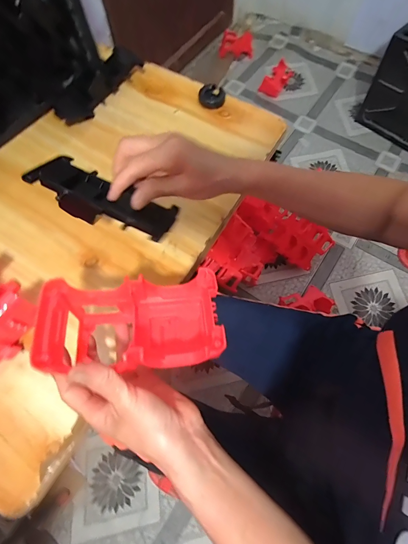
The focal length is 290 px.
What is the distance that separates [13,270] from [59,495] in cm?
66.1

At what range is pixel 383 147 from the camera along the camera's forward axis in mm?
1153

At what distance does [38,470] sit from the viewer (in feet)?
1.023

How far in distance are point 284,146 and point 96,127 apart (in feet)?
3.006

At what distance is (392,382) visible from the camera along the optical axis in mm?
226

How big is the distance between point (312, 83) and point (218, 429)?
4.794ft

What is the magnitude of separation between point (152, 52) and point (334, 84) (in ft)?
2.718

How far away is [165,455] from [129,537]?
0.710 m

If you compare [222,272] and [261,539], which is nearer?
[261,539]

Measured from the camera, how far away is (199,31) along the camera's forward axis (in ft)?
4.232

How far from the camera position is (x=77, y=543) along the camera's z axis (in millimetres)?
703

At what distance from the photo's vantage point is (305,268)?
953 mm

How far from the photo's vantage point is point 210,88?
1.680ft

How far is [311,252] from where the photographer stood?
3.063ft

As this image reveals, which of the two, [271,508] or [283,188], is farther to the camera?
[283,188]

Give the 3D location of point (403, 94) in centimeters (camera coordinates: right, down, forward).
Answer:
(69.8, -61.9, 102.3)

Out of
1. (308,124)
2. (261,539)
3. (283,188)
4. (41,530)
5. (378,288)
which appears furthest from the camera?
(308,124)

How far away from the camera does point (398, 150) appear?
3.841 ft

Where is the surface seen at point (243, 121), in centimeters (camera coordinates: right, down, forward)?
(6.7, -25.5, 49.7)

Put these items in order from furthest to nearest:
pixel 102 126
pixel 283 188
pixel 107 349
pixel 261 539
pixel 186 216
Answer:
pixel 102 126 > pixel 186 216 > pixel 107 349 > pixel 283 188 > pixel 261 539

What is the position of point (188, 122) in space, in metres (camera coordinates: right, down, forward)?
(-0.027, -0.255, 0.499)

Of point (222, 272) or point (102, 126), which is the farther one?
point (222, 272)

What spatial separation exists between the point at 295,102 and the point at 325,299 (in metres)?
0.898
